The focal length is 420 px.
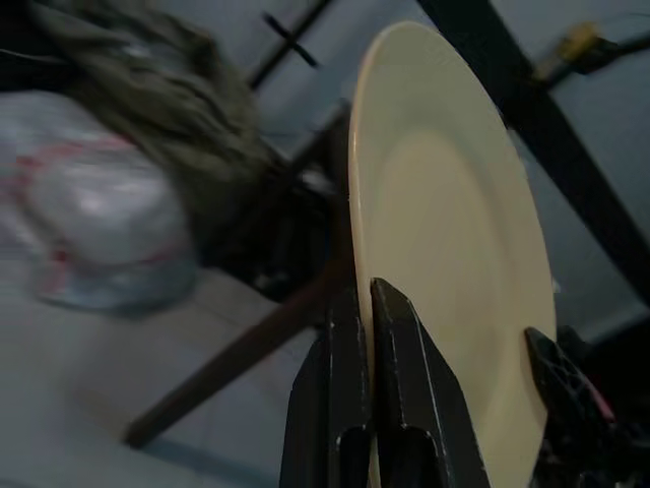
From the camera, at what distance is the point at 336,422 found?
6.7 cm

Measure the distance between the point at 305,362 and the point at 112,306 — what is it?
987mm

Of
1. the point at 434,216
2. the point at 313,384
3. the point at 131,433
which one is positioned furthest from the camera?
the point at 131,433

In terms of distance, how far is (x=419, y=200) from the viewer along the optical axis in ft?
0.53

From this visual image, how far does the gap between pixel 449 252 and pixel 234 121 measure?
3.079ft

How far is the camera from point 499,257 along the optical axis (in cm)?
21.2

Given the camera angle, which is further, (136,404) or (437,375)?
(136,404)

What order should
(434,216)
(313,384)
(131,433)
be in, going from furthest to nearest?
(131,433), (434,216), (313,384)

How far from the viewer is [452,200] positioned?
0.18 metres

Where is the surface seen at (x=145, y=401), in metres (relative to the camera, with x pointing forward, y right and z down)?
(0.864, -0.380, 0.331)

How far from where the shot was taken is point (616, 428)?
0.21m

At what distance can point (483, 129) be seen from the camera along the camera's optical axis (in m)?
0.20

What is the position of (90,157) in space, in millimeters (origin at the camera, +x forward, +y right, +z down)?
(825, -473, -175)

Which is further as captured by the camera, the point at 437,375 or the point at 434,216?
the point at 434,216

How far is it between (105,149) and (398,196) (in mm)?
864

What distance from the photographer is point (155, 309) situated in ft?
3.31

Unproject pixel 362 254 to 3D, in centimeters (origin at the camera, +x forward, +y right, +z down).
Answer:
(9.8, 0.9, 0.3)

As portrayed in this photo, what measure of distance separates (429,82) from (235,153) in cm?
89.8

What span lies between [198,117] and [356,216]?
97.4 cm

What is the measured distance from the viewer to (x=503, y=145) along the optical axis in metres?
0.21

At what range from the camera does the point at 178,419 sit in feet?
2.52

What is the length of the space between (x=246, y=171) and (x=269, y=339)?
54.9 cm

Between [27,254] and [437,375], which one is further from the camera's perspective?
[27,254]
